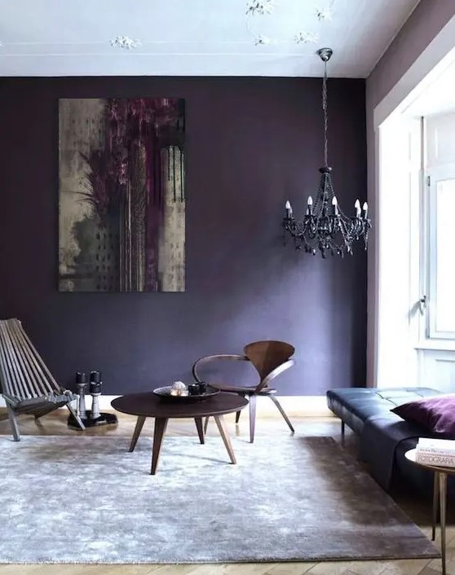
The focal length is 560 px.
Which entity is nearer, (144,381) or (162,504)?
(162,504)

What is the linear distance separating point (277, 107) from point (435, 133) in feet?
4.75

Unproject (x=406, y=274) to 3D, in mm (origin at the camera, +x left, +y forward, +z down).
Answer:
(-1558, 4863, -117)

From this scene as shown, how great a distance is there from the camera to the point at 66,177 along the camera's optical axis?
5223mm

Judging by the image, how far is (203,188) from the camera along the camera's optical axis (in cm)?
525

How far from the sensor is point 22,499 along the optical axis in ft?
9.55

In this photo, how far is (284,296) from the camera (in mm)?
5211

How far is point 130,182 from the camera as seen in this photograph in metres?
5.21

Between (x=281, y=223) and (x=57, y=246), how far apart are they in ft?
6.91

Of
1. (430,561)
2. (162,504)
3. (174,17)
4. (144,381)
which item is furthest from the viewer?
(144,381)

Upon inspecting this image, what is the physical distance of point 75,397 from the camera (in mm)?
4418

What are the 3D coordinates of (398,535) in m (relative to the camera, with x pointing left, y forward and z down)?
(-0.76, 2.48, 1.10)

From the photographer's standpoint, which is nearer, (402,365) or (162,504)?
(162,504)

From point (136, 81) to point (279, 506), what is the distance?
13.4 feet

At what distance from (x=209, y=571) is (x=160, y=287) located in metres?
3.24

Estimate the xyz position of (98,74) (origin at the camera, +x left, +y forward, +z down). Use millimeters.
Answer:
(1210, 5230, -1997)

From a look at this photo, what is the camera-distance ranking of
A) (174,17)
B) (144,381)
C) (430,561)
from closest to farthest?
(430,561), (174,17), (144,381)

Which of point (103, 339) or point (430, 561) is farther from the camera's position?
point (103, 339)

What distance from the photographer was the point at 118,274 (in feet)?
17.0

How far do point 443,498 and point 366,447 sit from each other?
1046mm

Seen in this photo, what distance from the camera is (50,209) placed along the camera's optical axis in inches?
207

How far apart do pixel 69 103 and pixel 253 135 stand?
68.9 inches

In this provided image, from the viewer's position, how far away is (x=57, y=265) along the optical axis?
522 cm
